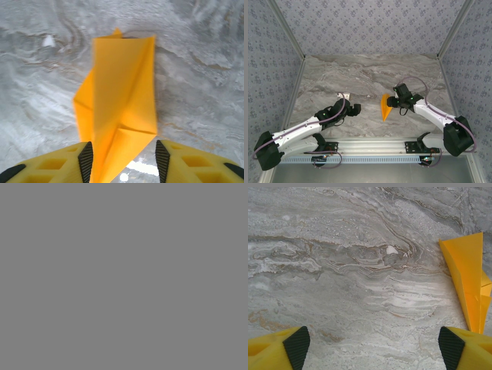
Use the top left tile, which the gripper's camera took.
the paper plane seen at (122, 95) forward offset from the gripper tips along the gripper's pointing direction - 6.8cm
